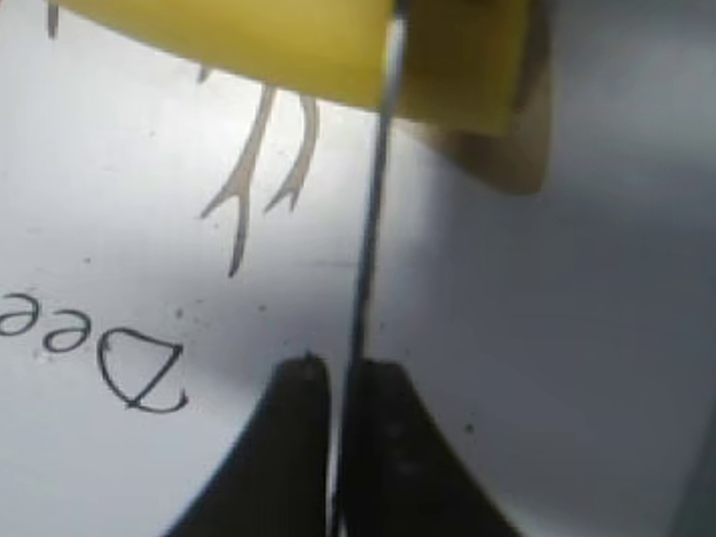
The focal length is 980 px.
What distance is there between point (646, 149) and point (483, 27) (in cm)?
4.6

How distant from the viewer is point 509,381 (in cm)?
17.0

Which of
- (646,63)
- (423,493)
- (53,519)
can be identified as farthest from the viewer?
(53,519)

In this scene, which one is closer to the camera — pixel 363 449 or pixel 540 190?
pixel 363 449

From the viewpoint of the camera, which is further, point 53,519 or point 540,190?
point 53,519

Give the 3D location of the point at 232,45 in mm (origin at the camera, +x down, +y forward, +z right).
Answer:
(-30, 132, -17)

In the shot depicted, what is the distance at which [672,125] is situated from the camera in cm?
15.6

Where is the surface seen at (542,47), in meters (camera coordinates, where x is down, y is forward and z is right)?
(-0.035, 0.155, 0.029)

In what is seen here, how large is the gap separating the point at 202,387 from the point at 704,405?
0.085 metres

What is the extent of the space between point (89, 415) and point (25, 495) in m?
0.021

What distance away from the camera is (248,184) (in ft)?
0.544

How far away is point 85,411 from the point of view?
0.592ft

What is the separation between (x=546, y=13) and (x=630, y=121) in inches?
0.86

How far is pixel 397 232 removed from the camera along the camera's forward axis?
0.542 ft

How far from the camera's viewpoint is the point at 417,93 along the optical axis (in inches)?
5.15

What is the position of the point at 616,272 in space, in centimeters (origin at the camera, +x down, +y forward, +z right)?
(0.0, 16.3, 4.2)

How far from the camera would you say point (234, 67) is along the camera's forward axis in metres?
0.136

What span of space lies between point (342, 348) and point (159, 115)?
0.051 m

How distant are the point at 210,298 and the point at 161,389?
1.9cm

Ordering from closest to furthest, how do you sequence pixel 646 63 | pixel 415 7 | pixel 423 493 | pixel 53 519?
pixel 423 493 → pixel 415 7 → pixel 646 63 → pixel 53 519

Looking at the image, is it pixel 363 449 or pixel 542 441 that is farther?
pixel 542 441

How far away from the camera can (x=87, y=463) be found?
7.21 inches

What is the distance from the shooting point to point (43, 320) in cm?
17.7
